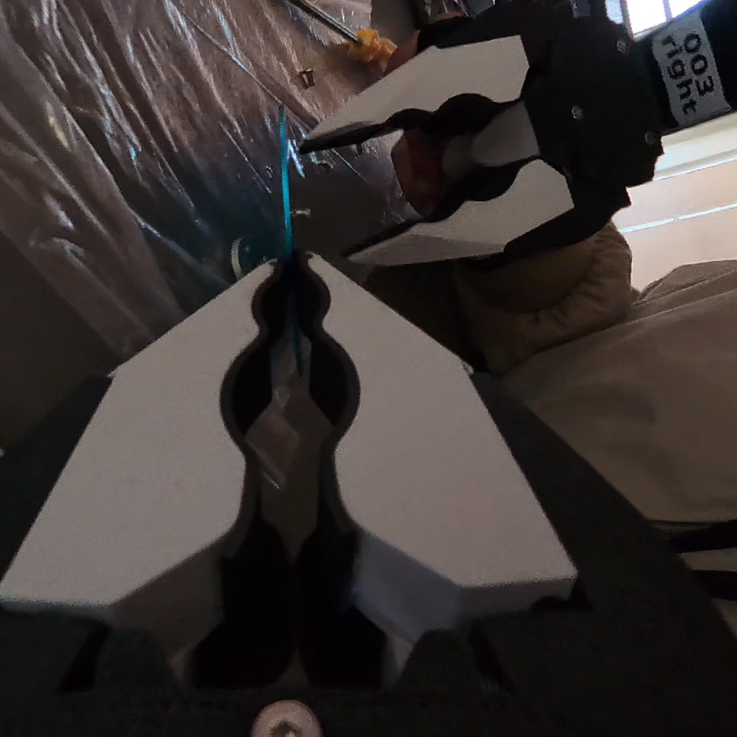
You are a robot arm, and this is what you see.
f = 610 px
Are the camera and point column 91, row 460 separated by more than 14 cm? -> No.
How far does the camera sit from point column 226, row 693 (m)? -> I'd say 0.054 m.
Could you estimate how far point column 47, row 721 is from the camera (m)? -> Estimated at 0.050 m.
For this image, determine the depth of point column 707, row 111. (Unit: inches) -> Estimated at 9.8 in.
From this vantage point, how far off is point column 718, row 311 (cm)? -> The camera is 35.8 cm from point column 718, row 311.
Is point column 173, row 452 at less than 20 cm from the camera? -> Yes.
